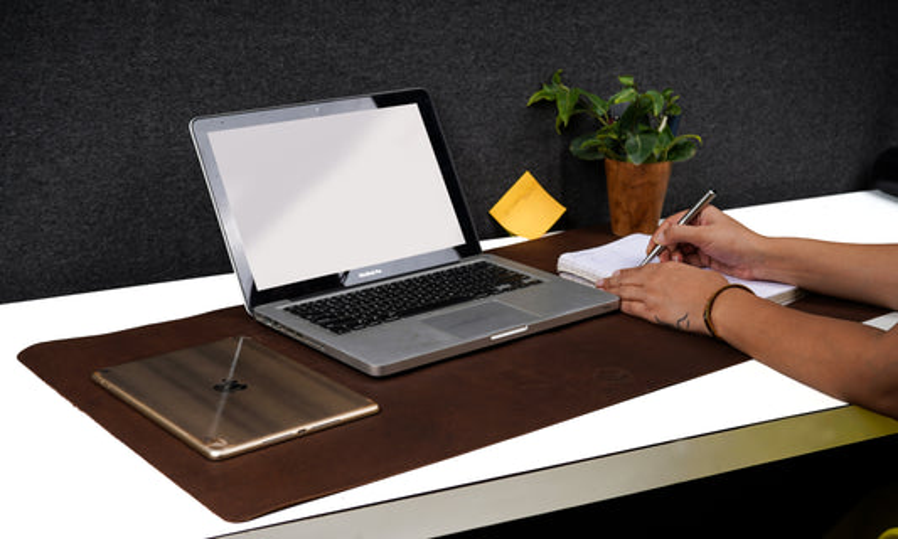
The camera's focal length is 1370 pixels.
In camera coordinates, the notepad page has a depth of 1.36 m.
The z-distance from the camera to the laptop seen at (366, 234) is 1.33 m.
The depth of the laptop keyboard is 1.27 m.
